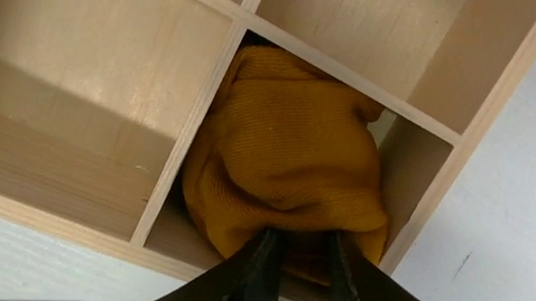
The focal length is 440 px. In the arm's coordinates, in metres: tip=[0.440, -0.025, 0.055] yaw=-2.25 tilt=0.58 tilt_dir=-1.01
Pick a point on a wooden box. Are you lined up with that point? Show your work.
Wooden box: at (102, 36)
Where the gripper would land: (303, 233)
Offset right in the picture ≈ -0.066 m
Offset up in the picture ≈ 0.062 m
Picture right, in the arm's axes = (cos(yaw), sin(yaw)) = (cos(-2.25), sin(-2.25)) = (-0.628, -0.778)
Picture up, in the arm's axes = (-sin(yaw), cos(yaw)) = (0.778, -0.628)
Move = offset right × picture right + offset up × picture up = -0.066 × (-0.628, -0.778) + 0.062 × (0.778, -0.628) = (0.090, 0.012) m
Target = tip + move = (0.440, -0.025) + (0.090, 0.012) = (0.530, -0.013) m
Distance to move = √(0.090² + 0.012²) = 0.091 m
Lined up (within 0.02 m)? 0.091 ≥ 0.02, so no
